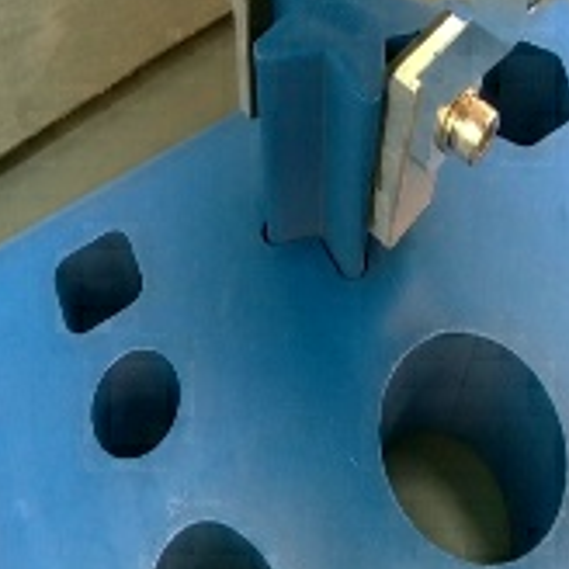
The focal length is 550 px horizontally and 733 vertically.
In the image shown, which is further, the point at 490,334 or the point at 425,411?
the point at 425,411

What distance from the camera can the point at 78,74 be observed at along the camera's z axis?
256 millimetres

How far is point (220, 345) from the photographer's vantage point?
14.5cm

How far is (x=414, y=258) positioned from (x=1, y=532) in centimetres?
11.5

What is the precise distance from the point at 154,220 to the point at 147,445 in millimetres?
51

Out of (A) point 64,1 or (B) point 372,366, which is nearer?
(B) point 372,366

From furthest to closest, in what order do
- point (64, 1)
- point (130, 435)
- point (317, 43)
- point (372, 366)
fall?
point (64, 1) > point (130, 435) > point (372, 366) > point (317, 43)

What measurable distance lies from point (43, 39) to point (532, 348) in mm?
228

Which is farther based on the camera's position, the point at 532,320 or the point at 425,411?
the point at 425,411

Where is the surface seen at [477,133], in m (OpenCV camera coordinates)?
(0.039, -0.023, 0.108)

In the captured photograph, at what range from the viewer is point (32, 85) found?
0.25 meters

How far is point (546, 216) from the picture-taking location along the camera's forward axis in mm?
155

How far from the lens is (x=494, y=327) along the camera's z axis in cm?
14.1

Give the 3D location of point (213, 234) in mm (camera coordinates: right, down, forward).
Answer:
(-21, -11, 161)

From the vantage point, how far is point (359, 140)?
11.8 centimetres

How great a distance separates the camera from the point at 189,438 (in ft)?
0.44

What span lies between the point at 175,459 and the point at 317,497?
35 millimetres

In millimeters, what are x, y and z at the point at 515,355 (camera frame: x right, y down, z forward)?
(59, 14, 138)

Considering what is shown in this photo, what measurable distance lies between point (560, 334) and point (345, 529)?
2.67 inches

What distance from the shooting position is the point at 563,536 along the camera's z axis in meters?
0.12

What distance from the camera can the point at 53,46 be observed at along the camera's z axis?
25.0cm

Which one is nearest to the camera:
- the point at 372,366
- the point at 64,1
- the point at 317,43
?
the point at 317,43

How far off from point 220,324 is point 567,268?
0.10 metres
